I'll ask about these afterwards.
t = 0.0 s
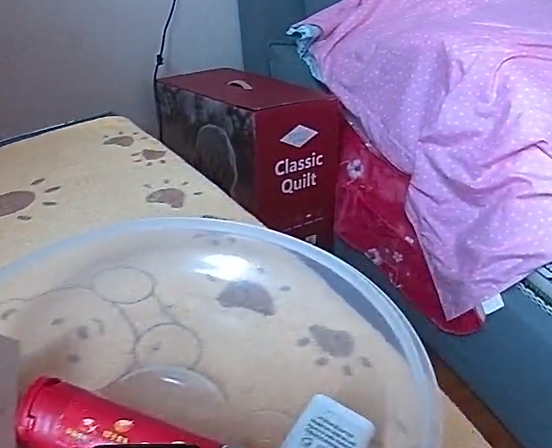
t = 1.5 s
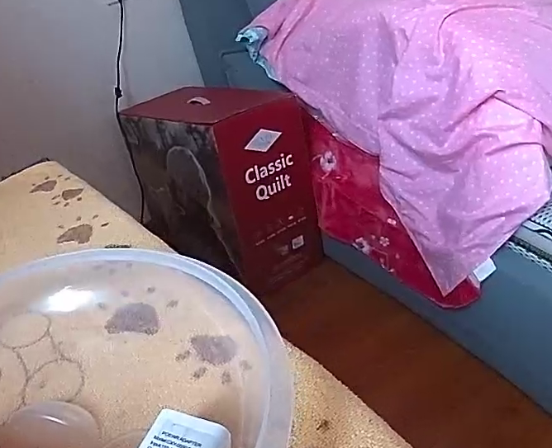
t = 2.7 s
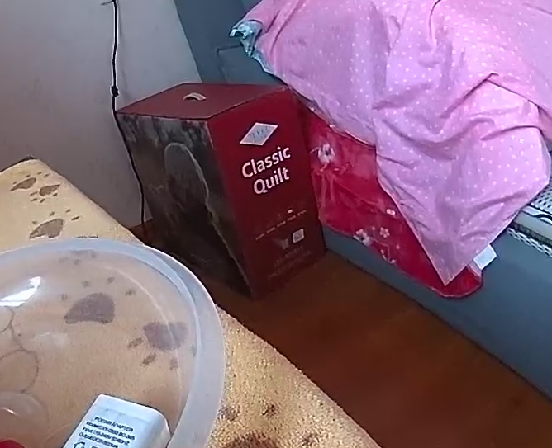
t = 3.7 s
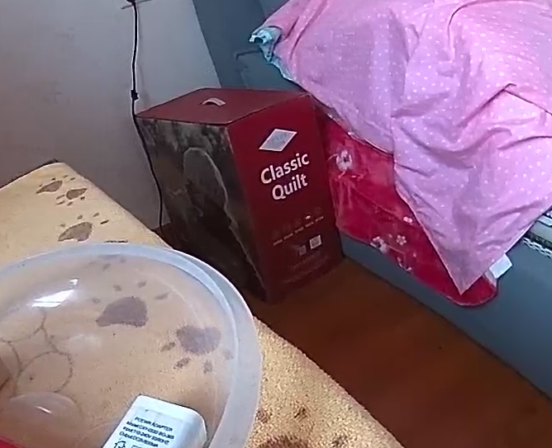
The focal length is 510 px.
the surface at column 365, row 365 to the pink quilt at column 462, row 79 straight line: 66.6 centimetres.
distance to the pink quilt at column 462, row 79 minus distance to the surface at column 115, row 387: 71.6 centimetres.
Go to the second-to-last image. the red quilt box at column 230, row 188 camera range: 125.5 centimetres.
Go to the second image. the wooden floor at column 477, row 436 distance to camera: 93.4 centimetres.
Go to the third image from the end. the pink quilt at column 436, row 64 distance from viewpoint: 96.9 centimetres.
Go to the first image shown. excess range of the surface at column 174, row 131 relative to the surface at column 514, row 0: 27.8 centimetres.
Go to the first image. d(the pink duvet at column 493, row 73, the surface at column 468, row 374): 68.0 centimetres.
